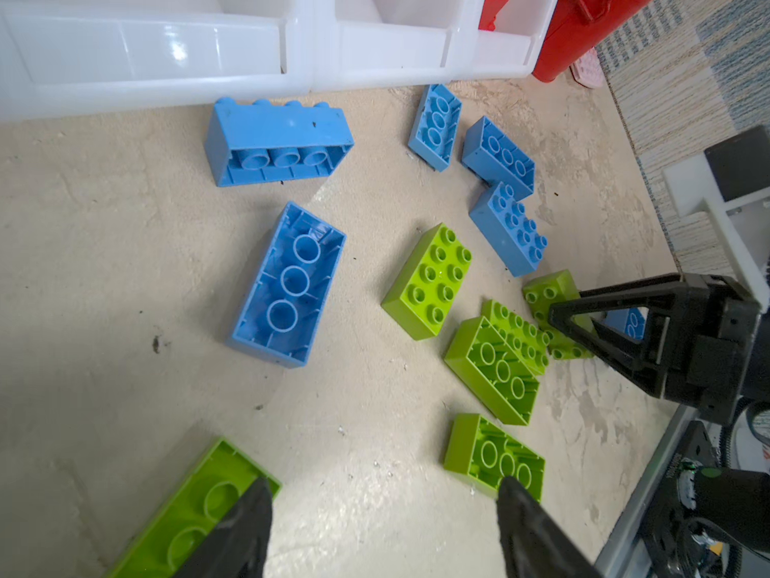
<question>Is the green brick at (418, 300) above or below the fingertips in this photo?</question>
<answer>Above</answer>
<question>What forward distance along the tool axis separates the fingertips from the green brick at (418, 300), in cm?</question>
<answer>10.9 cm</answer>
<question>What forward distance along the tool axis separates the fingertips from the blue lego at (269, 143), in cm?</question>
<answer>10.1 cm</answer>
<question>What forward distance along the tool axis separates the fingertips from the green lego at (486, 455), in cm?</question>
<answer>7.7 cm</answer>
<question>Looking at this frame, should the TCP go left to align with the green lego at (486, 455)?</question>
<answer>No</answer>
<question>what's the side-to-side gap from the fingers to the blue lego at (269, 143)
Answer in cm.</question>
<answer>Left 4.8 cm</answer>
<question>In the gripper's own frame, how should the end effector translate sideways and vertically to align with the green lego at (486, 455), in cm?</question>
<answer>Right 6.1 cm, down 8.0 cm</answer>
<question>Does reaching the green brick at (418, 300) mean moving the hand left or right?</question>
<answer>Right</answer>
